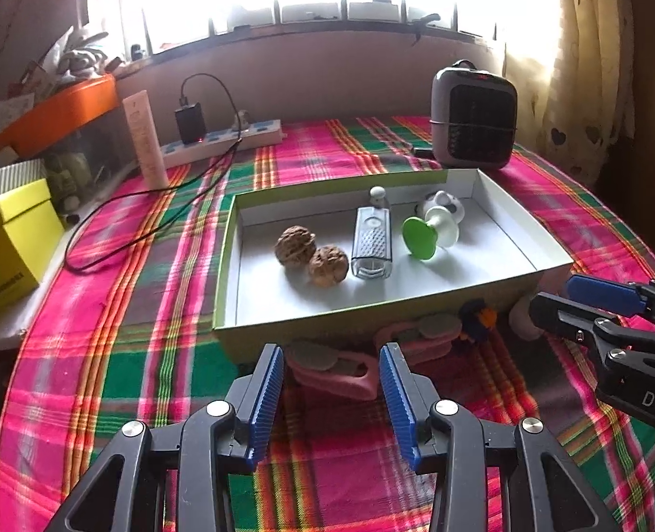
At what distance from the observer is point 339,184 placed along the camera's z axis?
25.5 centimetres

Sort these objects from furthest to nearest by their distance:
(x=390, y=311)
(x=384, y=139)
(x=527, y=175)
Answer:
(x=384, y=139)
(x=527, y=175)
(x=390, y=311)

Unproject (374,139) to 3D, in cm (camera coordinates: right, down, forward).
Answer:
(7.5, -20.2, 43.7)

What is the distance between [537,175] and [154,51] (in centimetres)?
75.4

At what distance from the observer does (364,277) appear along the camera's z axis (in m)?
0.20

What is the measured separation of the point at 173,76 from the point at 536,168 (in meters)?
0.69

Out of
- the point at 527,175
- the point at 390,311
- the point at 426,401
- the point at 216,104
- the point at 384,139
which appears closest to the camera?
the point at 426,401

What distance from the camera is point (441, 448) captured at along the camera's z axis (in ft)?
0.21

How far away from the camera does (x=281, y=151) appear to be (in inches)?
16.33

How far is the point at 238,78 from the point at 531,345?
633 millimetres

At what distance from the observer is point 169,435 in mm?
66

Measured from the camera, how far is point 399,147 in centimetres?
40.9

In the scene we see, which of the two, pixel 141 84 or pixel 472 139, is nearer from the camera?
pixel 472 139

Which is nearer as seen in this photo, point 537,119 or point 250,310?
point 250,310

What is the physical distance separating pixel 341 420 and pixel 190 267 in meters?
0.17

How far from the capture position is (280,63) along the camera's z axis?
49.4 centimetres

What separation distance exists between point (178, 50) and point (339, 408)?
2.201ft

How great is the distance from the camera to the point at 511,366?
5.78 inches

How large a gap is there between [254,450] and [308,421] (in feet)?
0.25

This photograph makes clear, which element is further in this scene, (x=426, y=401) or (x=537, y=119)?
(x=537, y=119)

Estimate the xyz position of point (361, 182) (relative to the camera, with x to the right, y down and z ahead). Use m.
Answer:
(0.031, -0.075, 0.257)

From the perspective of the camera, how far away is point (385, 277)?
0.654ft

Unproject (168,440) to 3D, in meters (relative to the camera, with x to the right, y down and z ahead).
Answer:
(-0.046, 0.049, 0.065)
